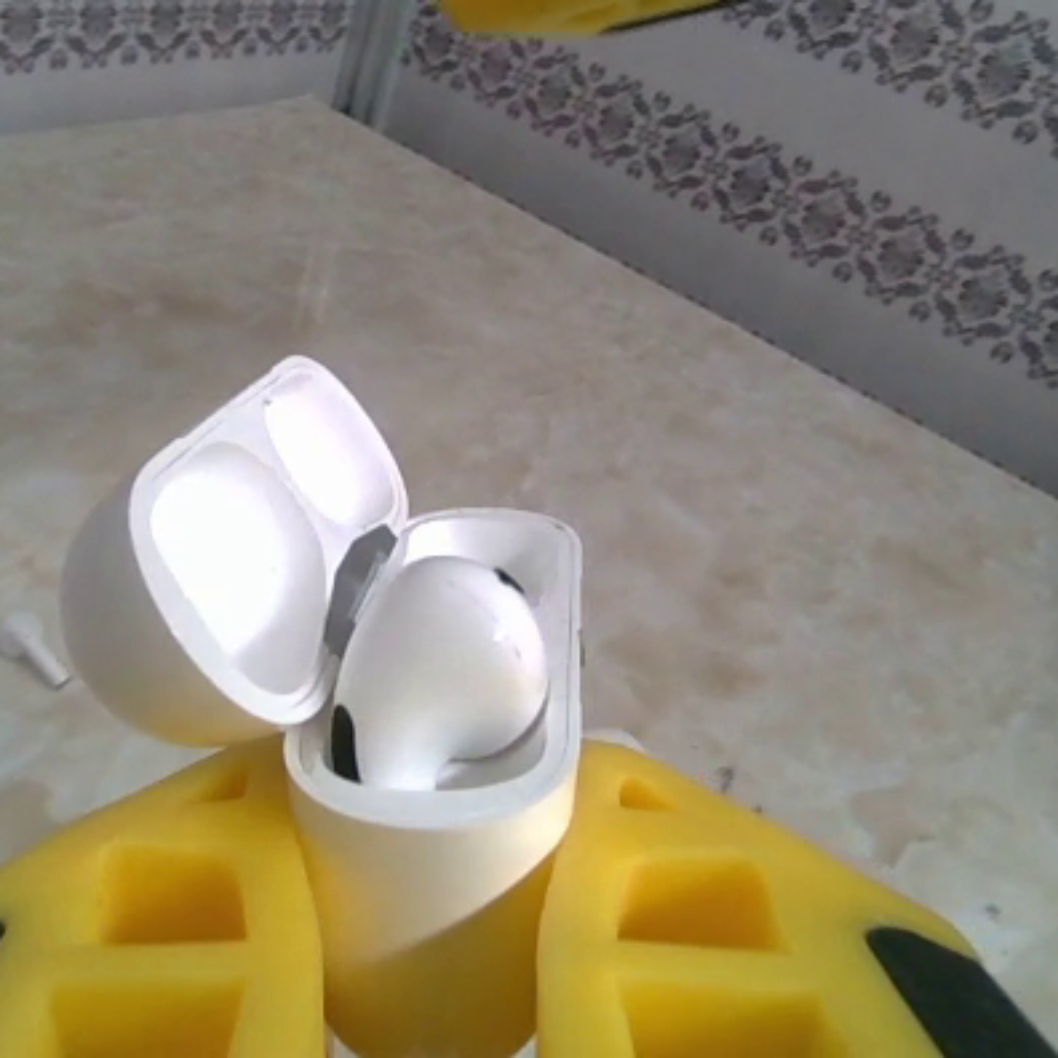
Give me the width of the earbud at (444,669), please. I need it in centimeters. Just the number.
1.5

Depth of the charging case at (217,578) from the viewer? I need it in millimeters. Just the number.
77

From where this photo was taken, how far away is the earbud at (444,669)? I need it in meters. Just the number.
0.073

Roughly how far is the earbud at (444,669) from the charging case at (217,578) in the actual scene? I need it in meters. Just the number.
0.018

